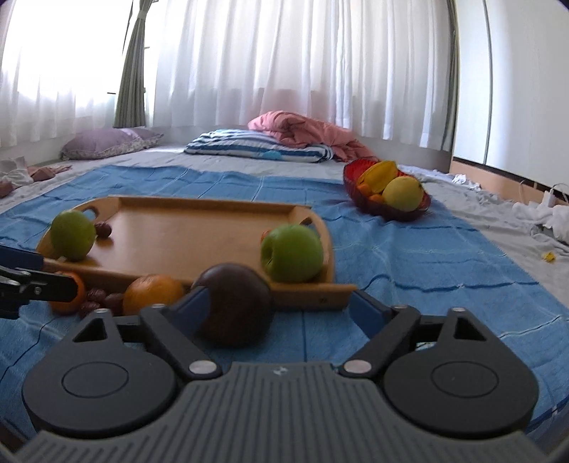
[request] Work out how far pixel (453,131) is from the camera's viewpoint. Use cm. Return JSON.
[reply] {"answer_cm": 148.5}
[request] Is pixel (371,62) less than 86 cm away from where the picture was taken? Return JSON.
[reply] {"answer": false}
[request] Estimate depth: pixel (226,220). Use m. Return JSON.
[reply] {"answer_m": 0.403}
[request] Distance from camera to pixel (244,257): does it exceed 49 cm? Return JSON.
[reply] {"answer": false}
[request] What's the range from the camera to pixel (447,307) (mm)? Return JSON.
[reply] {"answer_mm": 235}
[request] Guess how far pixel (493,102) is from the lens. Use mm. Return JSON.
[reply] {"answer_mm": 964}
